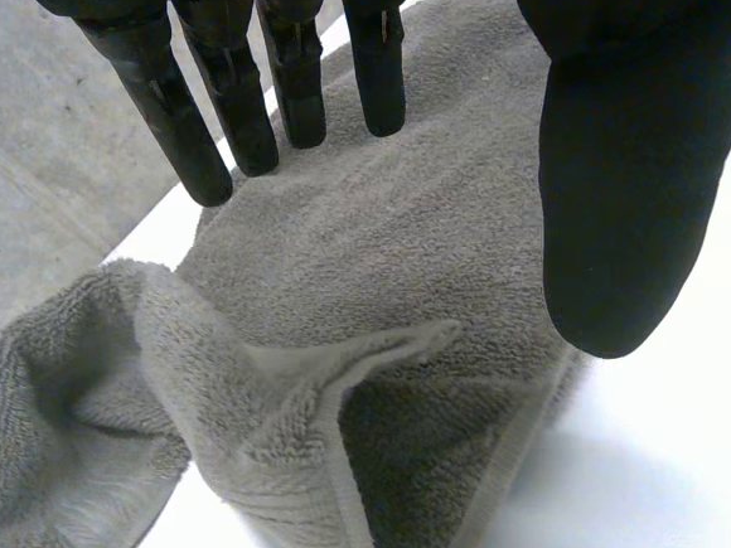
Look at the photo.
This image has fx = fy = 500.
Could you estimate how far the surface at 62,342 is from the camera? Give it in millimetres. 234 mm
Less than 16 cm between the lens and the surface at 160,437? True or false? false
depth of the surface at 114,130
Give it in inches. 25.6 in
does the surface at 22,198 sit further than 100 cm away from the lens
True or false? false
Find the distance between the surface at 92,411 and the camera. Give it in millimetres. 258 mm
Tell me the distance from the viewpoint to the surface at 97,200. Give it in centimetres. 63.5 cm
